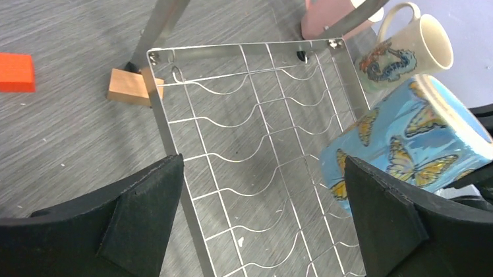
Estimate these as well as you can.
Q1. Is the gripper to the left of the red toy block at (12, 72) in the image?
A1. no

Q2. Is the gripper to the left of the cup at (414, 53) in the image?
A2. yes

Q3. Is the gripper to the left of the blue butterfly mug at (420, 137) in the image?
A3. yes

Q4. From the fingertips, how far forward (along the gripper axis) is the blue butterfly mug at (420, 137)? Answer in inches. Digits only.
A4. 1.6

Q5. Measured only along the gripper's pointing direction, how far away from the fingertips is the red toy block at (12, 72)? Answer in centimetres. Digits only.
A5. 10.1

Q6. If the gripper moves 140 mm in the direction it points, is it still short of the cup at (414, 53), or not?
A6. yes

